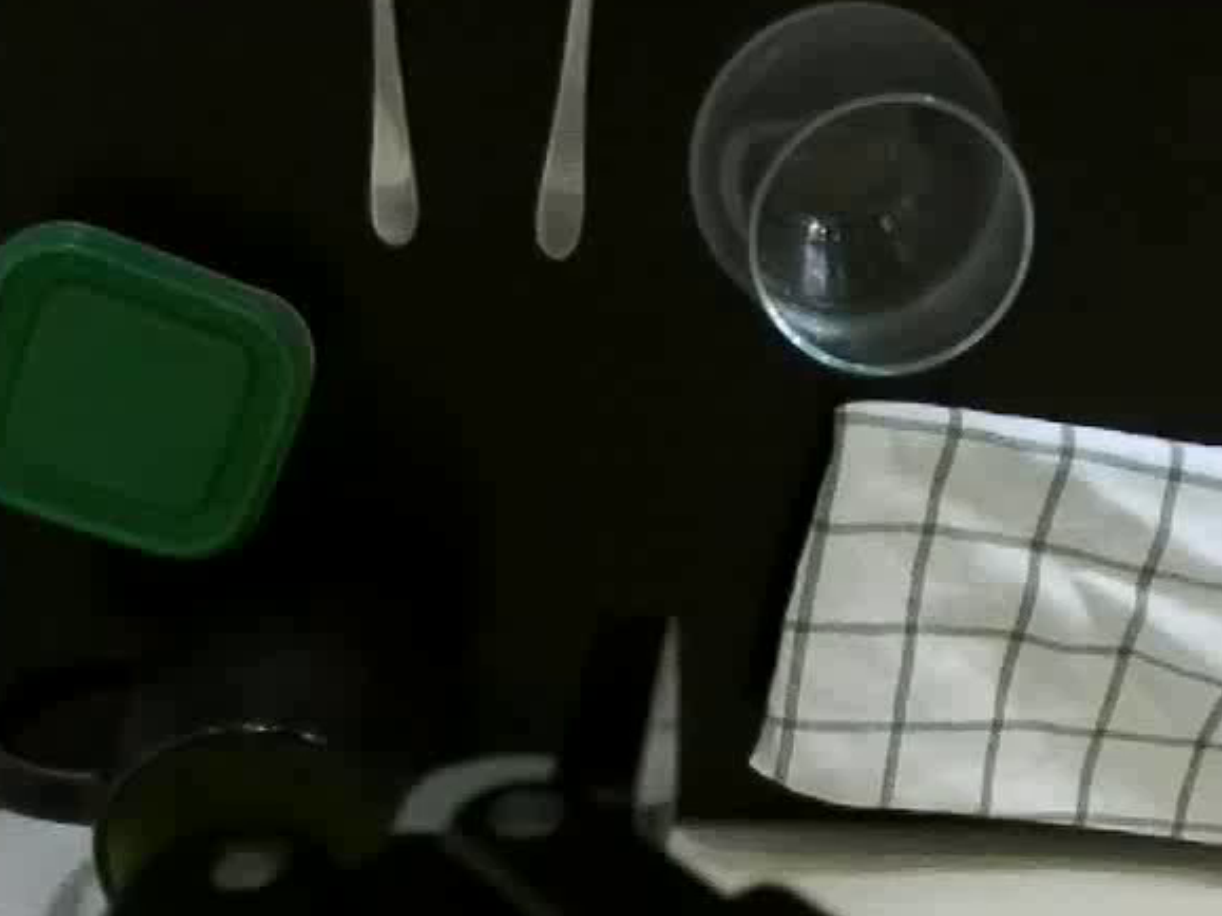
Question: Please give distance of the green-lidded container at 131,385 from the cup at 862,205. (in millimeters)
Answer: 218

Question: i need the depth for the cup at 862,205
(in millimeters)
Answer: 461

Question: What would you say the width of the cup at 862,205 is? (in millimeters)
Answer: 106

